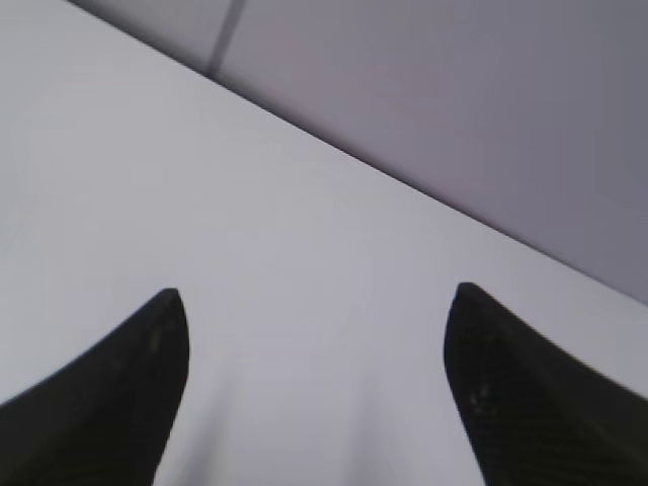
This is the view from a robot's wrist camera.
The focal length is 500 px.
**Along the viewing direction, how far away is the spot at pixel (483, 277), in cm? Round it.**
Approx. 32 cm.

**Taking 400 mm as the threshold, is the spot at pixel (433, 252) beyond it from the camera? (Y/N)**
N.

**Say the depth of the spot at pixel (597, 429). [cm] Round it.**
Approx. 7 cm.

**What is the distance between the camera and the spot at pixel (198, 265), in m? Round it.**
Approx. 0.25 m.

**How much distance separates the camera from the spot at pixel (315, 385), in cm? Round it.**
Approx. 25 cm.

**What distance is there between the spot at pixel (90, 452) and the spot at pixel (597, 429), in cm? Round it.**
Approx. 7 cm.

